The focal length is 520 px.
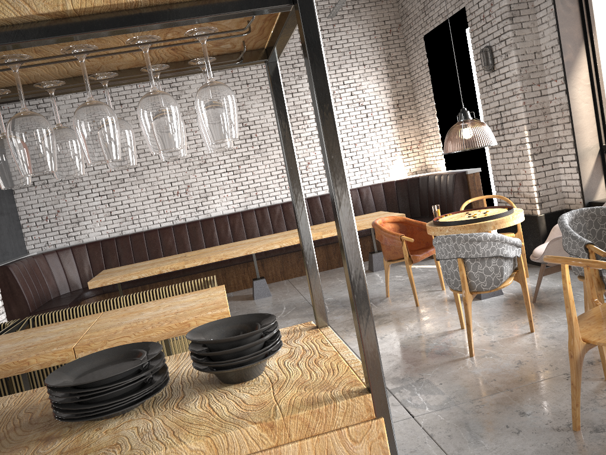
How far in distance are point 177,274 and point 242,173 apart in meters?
2.08

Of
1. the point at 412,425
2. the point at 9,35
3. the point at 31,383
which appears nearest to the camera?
the point at 9,35

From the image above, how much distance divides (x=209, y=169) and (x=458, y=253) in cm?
568

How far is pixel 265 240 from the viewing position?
7.16 m

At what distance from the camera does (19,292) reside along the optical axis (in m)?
6.51

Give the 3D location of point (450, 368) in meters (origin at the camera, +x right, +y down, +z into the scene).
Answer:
(1.05, 1.08, 3.73)

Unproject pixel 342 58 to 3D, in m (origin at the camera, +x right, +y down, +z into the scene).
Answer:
(0.68, -2.72, 9.05)

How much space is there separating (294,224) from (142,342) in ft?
22.8

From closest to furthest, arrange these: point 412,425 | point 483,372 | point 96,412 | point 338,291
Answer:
point 96,412 < point 412,425 < point 483,372 < point 338,291

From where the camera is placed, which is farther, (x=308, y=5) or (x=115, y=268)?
(x=115, y=268)

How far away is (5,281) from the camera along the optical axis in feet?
21.2

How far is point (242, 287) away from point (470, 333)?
182 inches

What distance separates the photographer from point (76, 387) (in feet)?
4.46

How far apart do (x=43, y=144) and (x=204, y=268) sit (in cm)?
672

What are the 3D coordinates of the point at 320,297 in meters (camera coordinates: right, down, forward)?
(0.06, 0.27, 1.76)

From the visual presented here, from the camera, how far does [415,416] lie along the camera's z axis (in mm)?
3162

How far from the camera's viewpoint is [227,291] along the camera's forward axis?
790 cm

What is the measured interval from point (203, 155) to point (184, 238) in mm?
1456

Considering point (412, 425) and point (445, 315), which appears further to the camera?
point (445, 315)

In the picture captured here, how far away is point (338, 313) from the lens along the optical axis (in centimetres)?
566

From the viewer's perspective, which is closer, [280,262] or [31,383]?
[31,383]

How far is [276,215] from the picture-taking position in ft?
27.8

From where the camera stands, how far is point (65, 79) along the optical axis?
1554 millimetres
